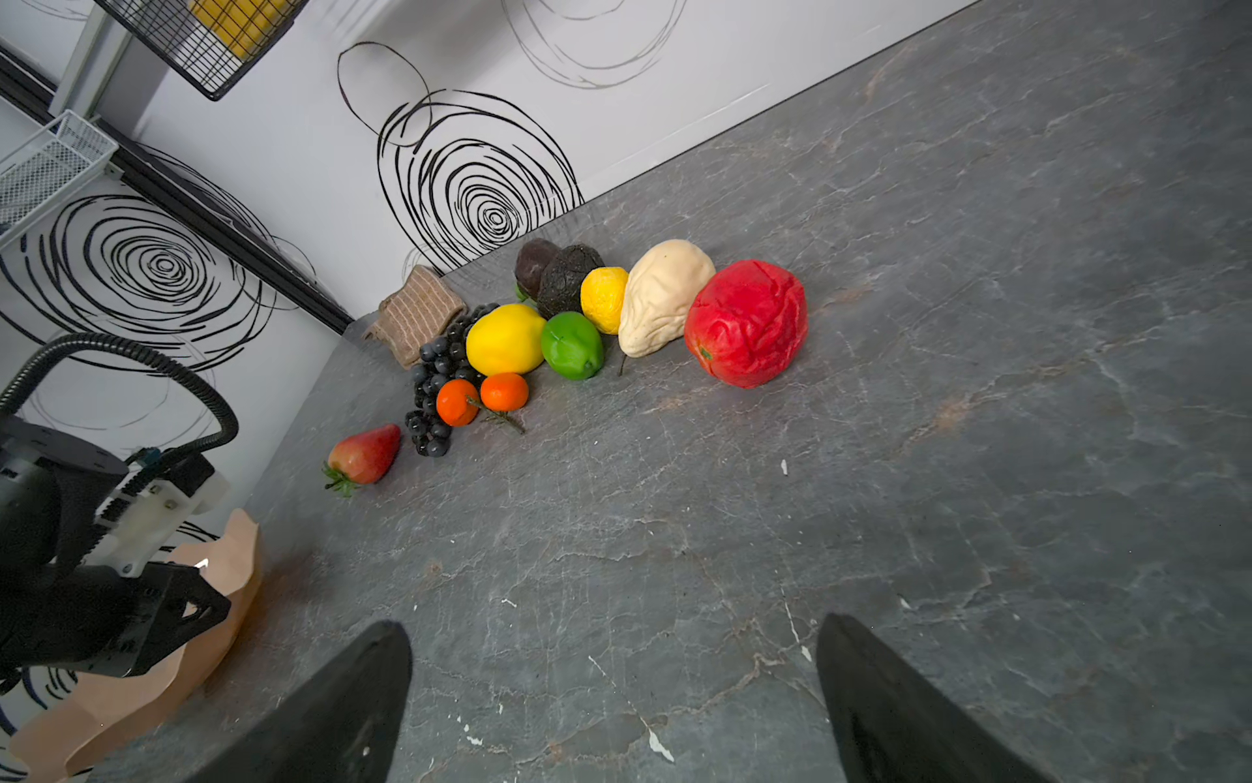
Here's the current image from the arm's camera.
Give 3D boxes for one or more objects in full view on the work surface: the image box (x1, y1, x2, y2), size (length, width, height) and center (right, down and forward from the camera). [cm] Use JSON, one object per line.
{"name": "red pomegranate", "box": [685, 260, 808, 388], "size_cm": [7.0, 4.6, 6.7], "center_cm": [8.0, -3.1, 27.7]}

